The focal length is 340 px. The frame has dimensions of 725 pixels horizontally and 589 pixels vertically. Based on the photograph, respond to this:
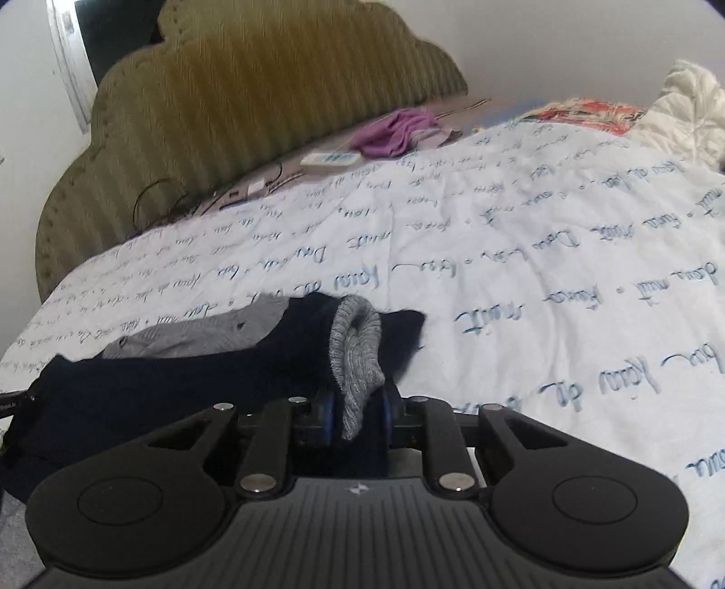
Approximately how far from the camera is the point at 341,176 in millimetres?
476

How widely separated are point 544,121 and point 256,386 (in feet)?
1.68

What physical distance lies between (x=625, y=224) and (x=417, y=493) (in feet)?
0.91

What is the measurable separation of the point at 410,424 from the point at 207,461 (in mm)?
56

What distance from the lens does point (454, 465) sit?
0.06 metres

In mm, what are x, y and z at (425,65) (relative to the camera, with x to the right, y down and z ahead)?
(319, -1148, 1311)

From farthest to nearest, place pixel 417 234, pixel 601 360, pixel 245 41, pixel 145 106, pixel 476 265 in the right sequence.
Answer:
1. pixel 245 41
2. pixel 145 106
3. pixel 417 234
4. pixel 476 265
5. pixel 601 360

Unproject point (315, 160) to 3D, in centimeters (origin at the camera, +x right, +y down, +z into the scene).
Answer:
(-10.1, -33.3, 73.1)

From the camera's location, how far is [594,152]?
27.6 cm

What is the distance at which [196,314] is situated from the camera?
11.56 inches

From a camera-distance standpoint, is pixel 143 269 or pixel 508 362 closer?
pixel 508 362

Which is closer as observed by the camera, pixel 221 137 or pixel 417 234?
pixel 417 234

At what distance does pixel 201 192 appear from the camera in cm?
91.7

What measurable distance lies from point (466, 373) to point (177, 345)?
22.3cm

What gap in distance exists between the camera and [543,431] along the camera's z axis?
0.07 metres

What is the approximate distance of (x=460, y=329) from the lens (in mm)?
193

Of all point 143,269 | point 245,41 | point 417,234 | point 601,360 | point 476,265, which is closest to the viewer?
point 601,360

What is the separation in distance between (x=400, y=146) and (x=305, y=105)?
58.3 centimetres

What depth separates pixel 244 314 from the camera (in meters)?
0.26

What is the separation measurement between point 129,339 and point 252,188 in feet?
1.83

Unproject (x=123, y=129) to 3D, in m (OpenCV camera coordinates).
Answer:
(-0.663, -0.494, 0.689)

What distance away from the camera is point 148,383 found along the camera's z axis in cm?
19.6

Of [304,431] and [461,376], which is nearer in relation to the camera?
[304,431]
